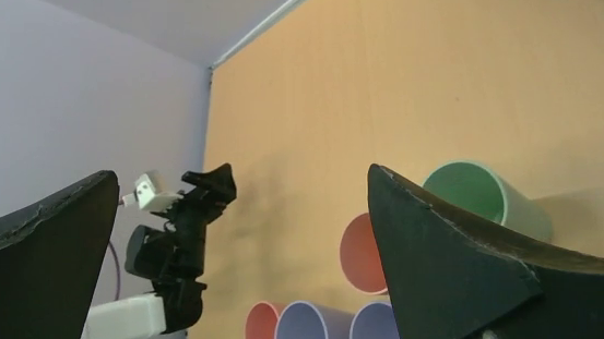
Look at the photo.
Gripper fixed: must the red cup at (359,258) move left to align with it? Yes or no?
Yes.
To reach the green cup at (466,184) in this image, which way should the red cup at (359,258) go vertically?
up
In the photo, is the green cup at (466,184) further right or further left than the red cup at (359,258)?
right
